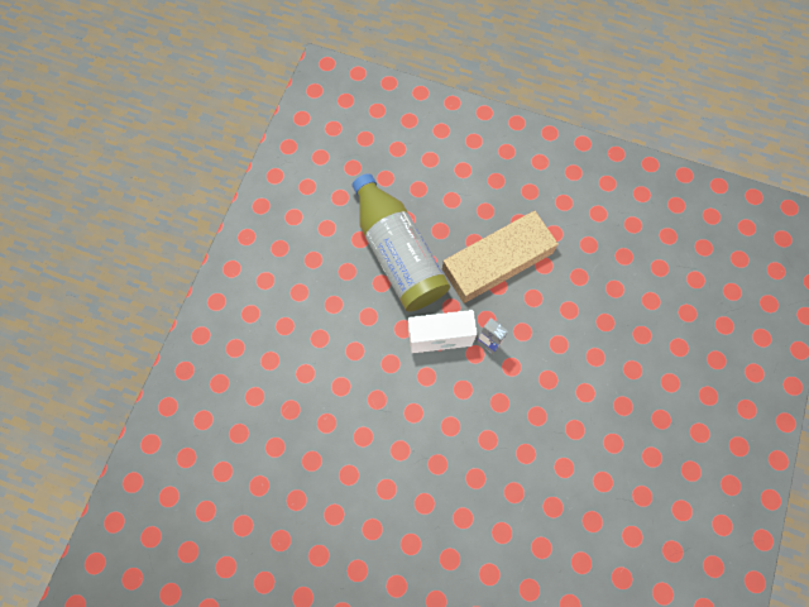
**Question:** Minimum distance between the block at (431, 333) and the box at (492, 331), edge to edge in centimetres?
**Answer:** 0.7

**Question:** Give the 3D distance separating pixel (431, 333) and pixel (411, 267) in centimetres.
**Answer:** 8.4

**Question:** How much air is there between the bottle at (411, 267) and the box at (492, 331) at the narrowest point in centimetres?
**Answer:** 6.7

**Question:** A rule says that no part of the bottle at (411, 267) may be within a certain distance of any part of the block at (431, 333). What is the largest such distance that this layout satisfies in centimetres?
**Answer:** 1.8

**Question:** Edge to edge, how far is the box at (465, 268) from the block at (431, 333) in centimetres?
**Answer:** 2.6

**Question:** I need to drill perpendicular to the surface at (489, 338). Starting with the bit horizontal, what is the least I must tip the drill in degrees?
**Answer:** 1

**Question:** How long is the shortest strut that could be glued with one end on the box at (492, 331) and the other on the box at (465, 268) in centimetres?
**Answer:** 4.7

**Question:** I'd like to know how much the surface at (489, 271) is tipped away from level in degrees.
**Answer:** 1

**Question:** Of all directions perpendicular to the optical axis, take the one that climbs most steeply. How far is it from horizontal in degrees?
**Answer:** 17

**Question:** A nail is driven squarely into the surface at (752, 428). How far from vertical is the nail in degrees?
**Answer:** 0

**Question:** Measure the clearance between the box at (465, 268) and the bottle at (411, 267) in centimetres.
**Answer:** 0.8

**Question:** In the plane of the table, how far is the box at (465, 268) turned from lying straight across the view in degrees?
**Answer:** 30

